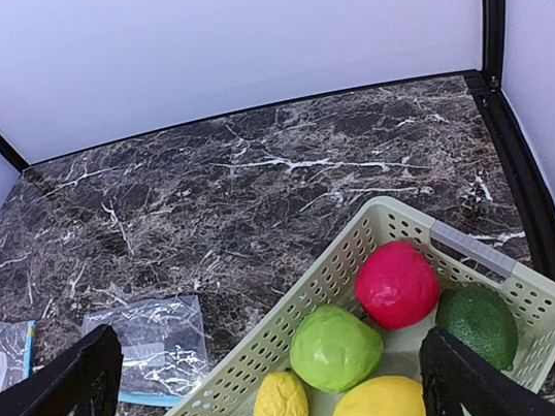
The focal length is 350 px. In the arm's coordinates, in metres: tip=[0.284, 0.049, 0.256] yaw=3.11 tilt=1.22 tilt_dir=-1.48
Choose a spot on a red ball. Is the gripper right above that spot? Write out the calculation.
Red ball: at (395, 283)
Where the gripper would land: (354, 403)
Gap right in the picture ≈ 0.045 m
Gap up in the picture ≈ 0.089 m
Picture right, in the arm's axes = (cos(yaw), sin(yaw)) = (cos(3.11), sin(3.11)) = (-1.000, 0.032)
Picture up, in the arm's axes = (-sin(yaw), cos(yaw)) = (-0.032, -1.000)
Move = gap right × picture right + gap up × picture up = 0.045 × (-1.000, 0.032) + 0.089 × (-0.032, -1.000) = (-0.048, -0.088) m
Goal = tip + move = (0.284, 0.049) + (-0.048, -0.088) = (0.236, -0.039) m
Distance to move = √((-0.048)² + (-0.088)²) = 0.100 m
Lined up (within 0.02 m)? 0.100 ≥ 0.02, so no
